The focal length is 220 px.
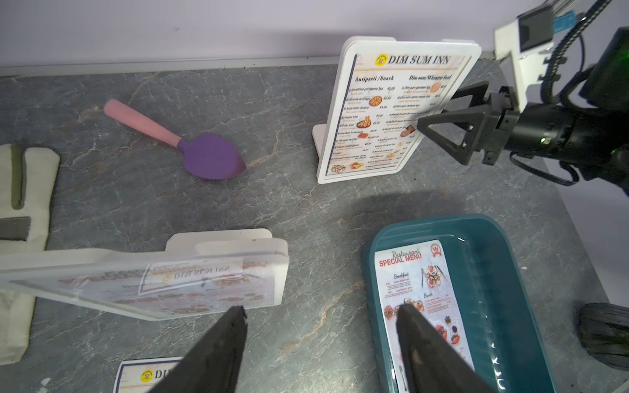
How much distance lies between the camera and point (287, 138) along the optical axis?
407mm

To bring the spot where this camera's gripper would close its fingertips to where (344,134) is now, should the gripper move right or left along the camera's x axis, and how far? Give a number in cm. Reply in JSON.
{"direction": "right", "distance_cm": 3.8}

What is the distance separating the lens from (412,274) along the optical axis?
38.1cm

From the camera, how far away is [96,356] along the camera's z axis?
0.901 feet

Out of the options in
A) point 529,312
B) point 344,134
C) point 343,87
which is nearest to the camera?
point 343,87

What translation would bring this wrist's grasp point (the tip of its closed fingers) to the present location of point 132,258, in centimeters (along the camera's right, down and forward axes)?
(-11.3, -1.3, 3.9)

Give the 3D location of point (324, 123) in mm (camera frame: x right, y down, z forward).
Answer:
(15, -128, 432)

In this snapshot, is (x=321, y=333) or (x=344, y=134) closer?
(x=344, y=134)

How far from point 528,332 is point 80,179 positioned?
0.701 metres

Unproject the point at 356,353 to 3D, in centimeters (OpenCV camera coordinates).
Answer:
(6.0, 22.8, 33.6)

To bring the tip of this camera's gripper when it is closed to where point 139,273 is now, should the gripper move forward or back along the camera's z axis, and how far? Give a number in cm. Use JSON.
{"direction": "forward", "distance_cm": 4.6}

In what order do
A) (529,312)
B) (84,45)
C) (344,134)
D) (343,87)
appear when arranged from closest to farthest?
1. (343,87)
2. (344,134)
3. (529,312)
4. (84,45)

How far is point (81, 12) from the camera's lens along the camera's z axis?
1.053 ft

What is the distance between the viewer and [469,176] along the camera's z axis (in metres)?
0.472

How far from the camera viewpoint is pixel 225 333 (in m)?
0.077

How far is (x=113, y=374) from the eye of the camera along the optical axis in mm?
274

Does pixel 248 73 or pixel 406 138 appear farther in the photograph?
pixel 248 73

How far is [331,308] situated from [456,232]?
0.260 metres

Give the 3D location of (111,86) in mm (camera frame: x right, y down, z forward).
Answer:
(-341, -166, 365)

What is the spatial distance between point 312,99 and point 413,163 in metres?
0.239

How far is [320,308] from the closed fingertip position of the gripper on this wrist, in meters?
0.273

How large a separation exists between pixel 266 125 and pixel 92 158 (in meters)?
0.265

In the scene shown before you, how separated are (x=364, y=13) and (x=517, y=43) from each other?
29.8cm

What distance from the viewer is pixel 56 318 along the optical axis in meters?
0.276

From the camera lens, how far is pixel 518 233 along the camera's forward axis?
460mm

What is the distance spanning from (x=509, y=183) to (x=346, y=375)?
1.640ft

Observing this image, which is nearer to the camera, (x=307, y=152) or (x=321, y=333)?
(x=321, y=333)
